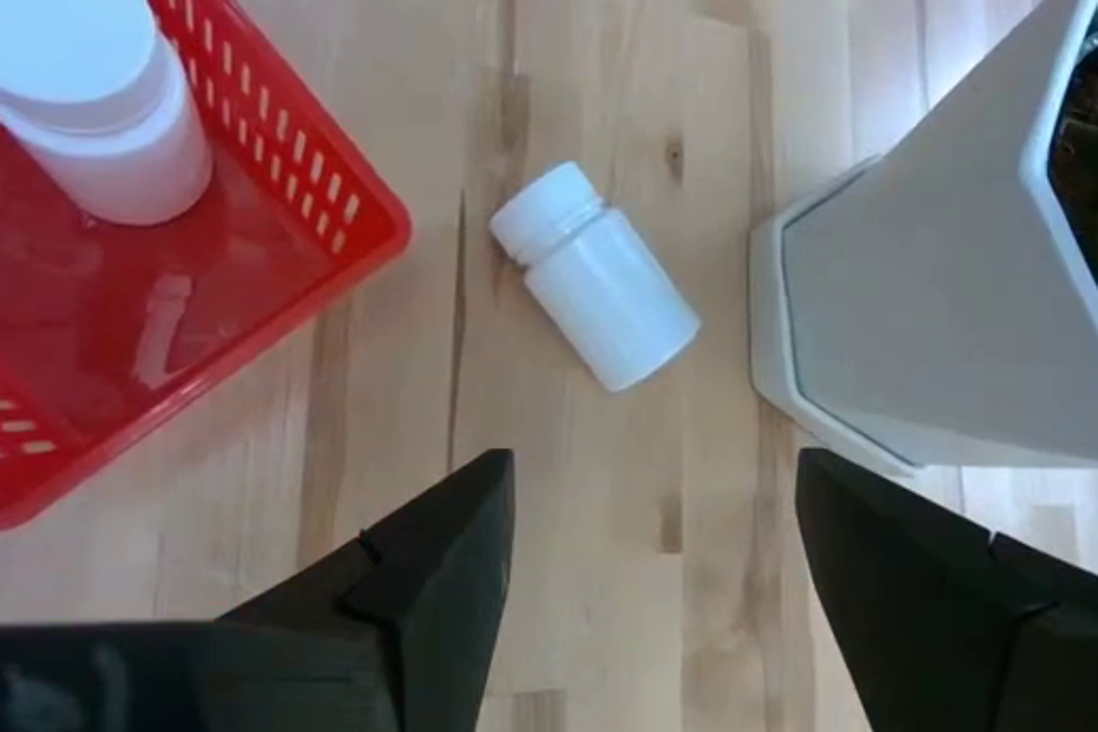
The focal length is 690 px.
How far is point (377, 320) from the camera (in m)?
0.225
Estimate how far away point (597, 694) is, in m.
0.235
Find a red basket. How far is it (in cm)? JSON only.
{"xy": [100, 318], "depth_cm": 19.4}
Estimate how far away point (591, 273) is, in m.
0.216
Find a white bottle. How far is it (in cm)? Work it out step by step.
Pixel: (68, 53)
Edge pixels: (12, 133), (168, 43)
Size in pixels = √((168 - 12)² + (133 - 43)²) = 180 px
Real size ≈ 3.9 cm
Distance from the camera = focal length × real size / size in pixels = 690 × 3.9 / 180 = 14.9 cm
